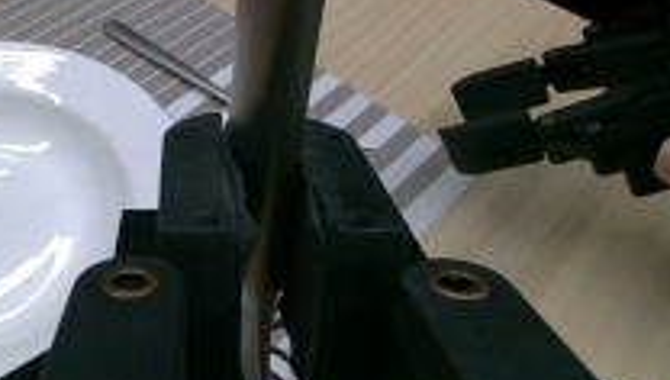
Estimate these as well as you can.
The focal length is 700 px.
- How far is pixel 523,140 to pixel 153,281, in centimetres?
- 26.4 cm
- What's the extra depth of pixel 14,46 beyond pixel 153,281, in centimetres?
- 27.4 cm
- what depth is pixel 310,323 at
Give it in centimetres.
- 8.6 cm
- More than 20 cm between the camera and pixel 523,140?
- yes
